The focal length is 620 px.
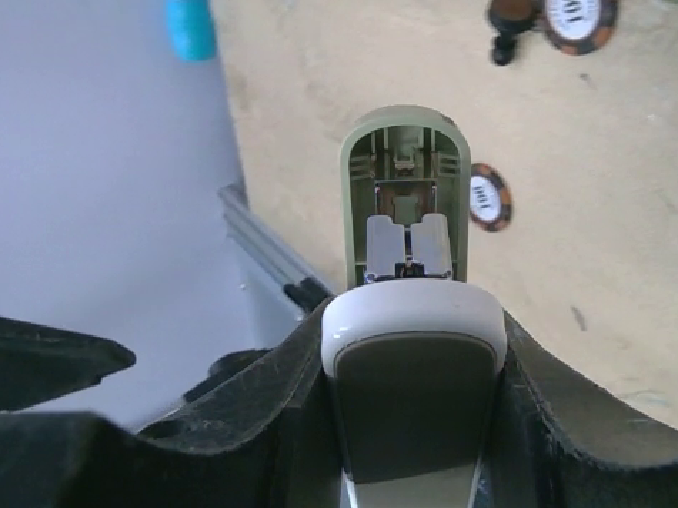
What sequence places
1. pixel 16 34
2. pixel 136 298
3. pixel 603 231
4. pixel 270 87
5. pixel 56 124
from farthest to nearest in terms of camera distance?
1. pixel 136 298
2. pixel 56 124
3. pixel 16 34
4. pixel 270 87
5. pixel 603 231

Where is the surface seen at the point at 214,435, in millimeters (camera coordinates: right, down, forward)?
(-14, 20, 72)

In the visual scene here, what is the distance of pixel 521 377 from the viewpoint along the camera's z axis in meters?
0.091

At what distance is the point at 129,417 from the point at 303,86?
1.755ft

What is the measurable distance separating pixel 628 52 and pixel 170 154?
554 millimetres

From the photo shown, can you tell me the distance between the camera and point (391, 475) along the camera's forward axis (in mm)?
130

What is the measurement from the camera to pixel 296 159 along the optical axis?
1.776 feet

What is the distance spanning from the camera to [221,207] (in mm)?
761

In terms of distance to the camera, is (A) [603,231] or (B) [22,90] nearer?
(A) [603,231]

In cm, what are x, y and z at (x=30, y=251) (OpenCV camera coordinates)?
(-30.8, -0.3, 66.8)

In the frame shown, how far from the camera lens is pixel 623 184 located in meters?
0.253

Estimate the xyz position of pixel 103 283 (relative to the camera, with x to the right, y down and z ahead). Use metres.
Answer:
(-0.258, 0.032, 0.728)

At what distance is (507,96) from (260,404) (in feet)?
0.812

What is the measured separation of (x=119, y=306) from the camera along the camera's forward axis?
0.751 m

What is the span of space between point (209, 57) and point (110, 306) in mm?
309

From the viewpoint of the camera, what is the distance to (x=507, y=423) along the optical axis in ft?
0.239

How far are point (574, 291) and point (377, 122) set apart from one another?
0.182 metres

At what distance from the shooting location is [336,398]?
0.086 m

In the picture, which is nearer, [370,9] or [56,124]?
[370,9]

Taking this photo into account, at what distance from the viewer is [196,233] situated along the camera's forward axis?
0.760 meters

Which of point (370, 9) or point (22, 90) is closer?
point (370, 9)

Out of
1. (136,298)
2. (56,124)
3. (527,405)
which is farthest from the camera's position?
(136,298)

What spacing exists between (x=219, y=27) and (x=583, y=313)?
0.432m
